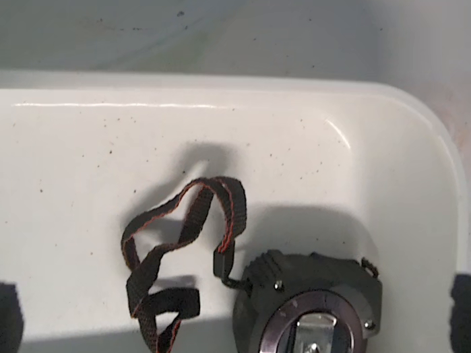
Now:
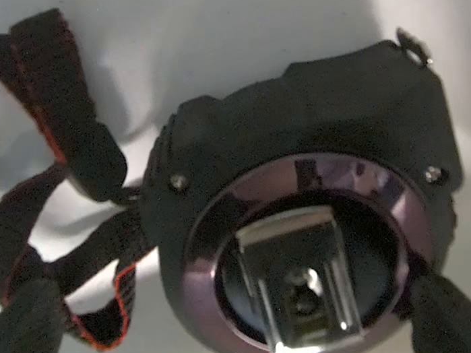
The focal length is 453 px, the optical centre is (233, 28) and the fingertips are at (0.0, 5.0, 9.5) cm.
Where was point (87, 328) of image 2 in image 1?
[158, 342]
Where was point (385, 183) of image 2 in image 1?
[353, 318]
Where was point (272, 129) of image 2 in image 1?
[318, 276]
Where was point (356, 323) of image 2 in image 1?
out of view
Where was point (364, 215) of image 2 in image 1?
[343, 328]
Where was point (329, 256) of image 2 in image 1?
[326, 343]
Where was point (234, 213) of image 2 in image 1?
[298, 309]
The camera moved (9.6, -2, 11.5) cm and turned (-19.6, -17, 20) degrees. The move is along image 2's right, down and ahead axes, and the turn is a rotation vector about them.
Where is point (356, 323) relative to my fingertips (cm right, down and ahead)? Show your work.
In image 1: out of view, so can't triangulate
Depth by eye ≈ 8.5 cm
Right of the camera ≈ 2.3 cm
Down from the camera ≈ 5.2 cm
Offset = (right, down, depth) - fingertips = (2.3, 5.2, 8.5) - (0.0, 5.0, 9.5) = (2.3, 0.2, -1.0) cm
Between the fingers? maybe
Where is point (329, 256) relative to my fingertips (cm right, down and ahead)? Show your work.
In image 1: (326, 343)
Lens distortion: small, but non-square pixels can throw off triangulation
Depth by eye ≈ 8.4 cm
Right of the camera ≈ 1.8 cm
Down from the camera ≈ 3.9 cm
Offset = (right, down, depth) - fingertips = (1.8, 3.9, 8.4) - (0.0, 5.0, 9.5) = (1.8, -1.1, -1.1) cm
Between the fingers? maybe
